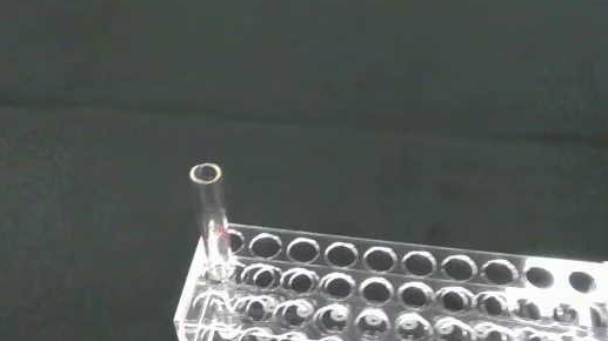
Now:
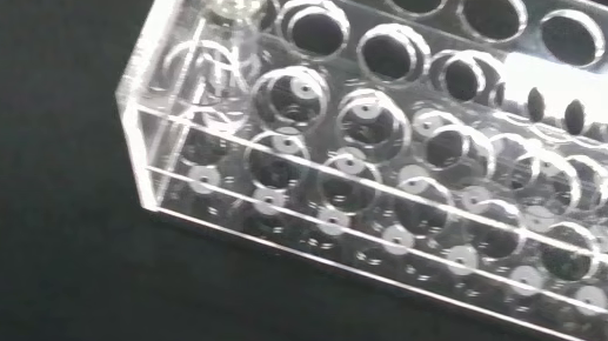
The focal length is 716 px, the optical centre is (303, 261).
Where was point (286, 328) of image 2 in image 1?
out of view
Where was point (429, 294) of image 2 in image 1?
out of view
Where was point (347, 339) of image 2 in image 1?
out of view
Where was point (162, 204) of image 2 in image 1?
out of view
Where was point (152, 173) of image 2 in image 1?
out of view
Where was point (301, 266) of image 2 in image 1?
out of view
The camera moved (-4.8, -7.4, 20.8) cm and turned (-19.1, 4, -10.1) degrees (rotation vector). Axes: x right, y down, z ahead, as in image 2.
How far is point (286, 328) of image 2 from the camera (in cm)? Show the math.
In image 1: out of view, so can't triangulate
Estimated depth ~ 24.5 cm
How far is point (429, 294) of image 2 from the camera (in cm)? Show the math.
In image 1: out of view, so can't triangulate
Estimated depth ~ 25.4 cm
